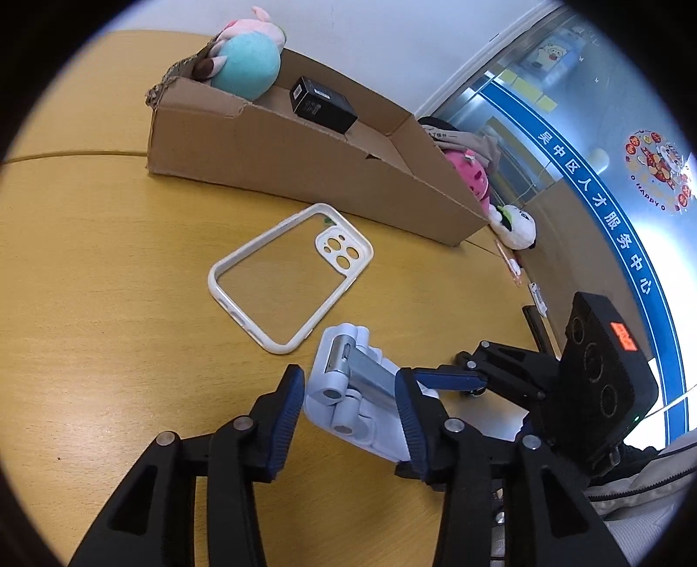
how far away is the pink plush near x=473, y=175 from the camera in this shot
Answer in m.
=> Around 0.567 metres.
Which has more distance from the camera: pixel x=316, y=153 or the small black box near x=323, y=105?
=> The small black box near x=323, y=105.
pixel x=233, y=149 or pixel x=275, y=458 nearer to camera
=> Pixel x=275, y=458.
So which is further, pixel x=228, y=131 or pixel x=241, y=200?
=> Pixel x=241, y=200.
